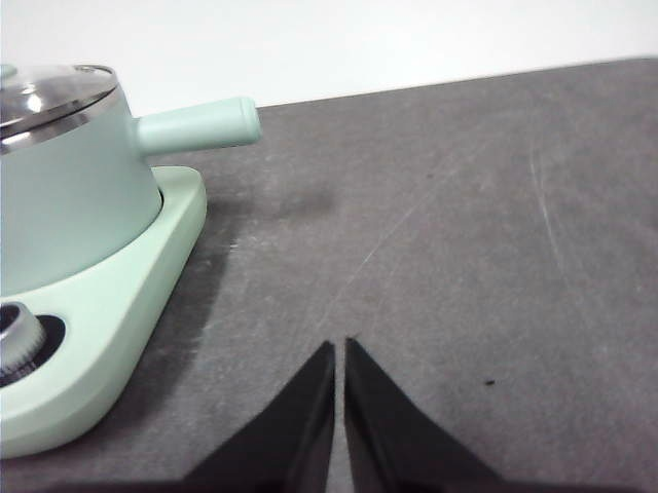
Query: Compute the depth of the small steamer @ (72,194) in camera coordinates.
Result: In this image, the depth of the small steamer @ (72,194) is roughly 10.6 in.
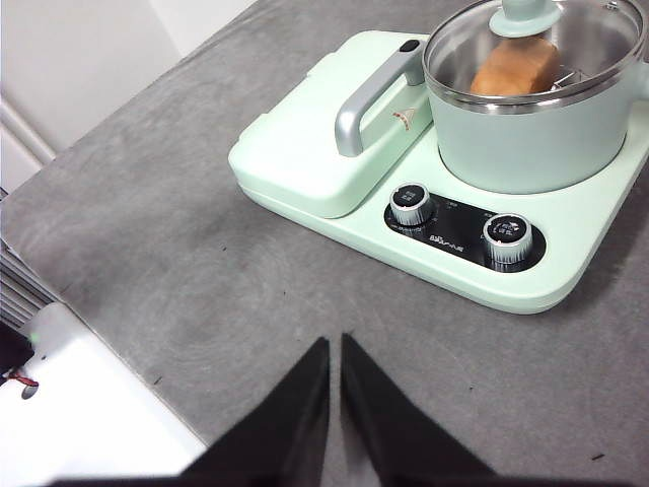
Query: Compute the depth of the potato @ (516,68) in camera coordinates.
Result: In this image, the depth of the potato @ (516,68) is roughly 13.6 in.
